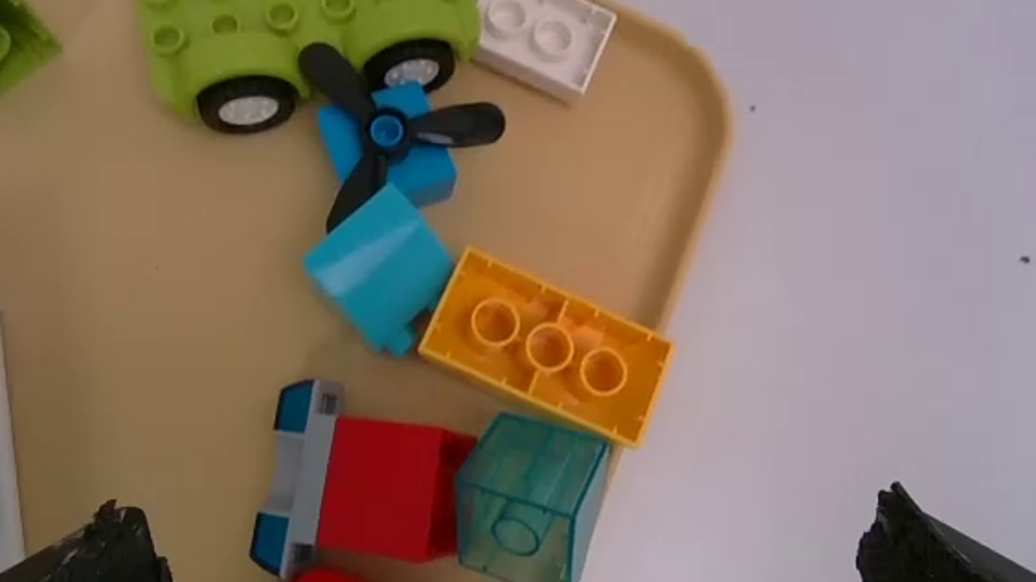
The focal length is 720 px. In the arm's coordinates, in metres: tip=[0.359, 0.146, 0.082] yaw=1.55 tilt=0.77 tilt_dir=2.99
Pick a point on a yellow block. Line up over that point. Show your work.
Yellow block: pixel (544, 346)
Spot straight below the gripper: (455, 531)
Error right in the image ≈ 0.024 m
Error up in the image ≈ 0.049 m
Image right, in the arm's axes = (cos(yaw), sin(yaw)) = (cos(1.55), sin(1.55)) = (0.021, 1.000)
Image up, in the arm's axes = (-sin(yaw), cos(yaw)) = (-1.000, 0.021)
Move = error right * image right + error up * image up = 0.024 * (0.021, 1.000) + 0.049 * (-1.000, 0.021) = (-0.048, 0.025) m
New position = tip + move = (0.359, 0.146) + (-0.048, 0.025) = (0.311, 0.171) m
Length of the move = sqrt((-0.048)^2 + 0.025^2) = 0.054 m
Already lined up (within 0.02 m)? 0.054 >= 0.02, so no
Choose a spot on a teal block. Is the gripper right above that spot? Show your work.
Teal block: pixel (531, 481)
Spot straight below the gripper: (455, 531)
Error right in the image ≈ 0.019 m
Error up in the image ≈ 0.012 m
Image right, in the arm's axes = (cos(yaw), sin(yaw)) = (cos(1.55), sin(1.55)) = (0.021, 1.000)
Image up, in the arm's axes = (-sin(yaw), cos(yaw)) = (-1.000, 0.021)
Move = error right * image right + error up * image up = 0.019 * (0.021, 1.000) + 0.012 * (-1.000, 0.021) = (-0.012, 0.019) m
New position = tip + move = (0.359, 0.146) + (-0.012, 0.019) = (0.347, 0.165) m
Length of the move = sqrt((-0.012)^2 + 0.019^2) = 0.022 m
Lined up (within 0.02 m)? 0.022 >= 0.02, so no
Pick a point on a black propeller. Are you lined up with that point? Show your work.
Black propeller: pixel (390, 134)
Spot straight below the gripper: (455, 531)
Error right in the image ≈ -0.020 m
Error up in the image ≈ 0.106 m
Image right, in the arm's axes = (cos(yaw), sin(yaw)) = (cos(1.55), sin(1.55)) = (0.021, 1.000)
Image up, in the arm's axes = (-sin(yaw), cos(yaw)) = (-1.000, 0.021)
Move = error right * image right + error up * image up = -0.020 * (0.021, 1.000) + 0.106 * (-1.000, 0.021) = (-0.106, -0.018) m
New position = tip + move = (0.359, 0.146) + (-0.106, -0.018) = (0.253, 0.128) m
Length of the move = sqrt((-0.106)^2 + (-0.018)^2) = 0.108 m
Lined up (within 0.02 m)? 0.108 >= 0.02, so no
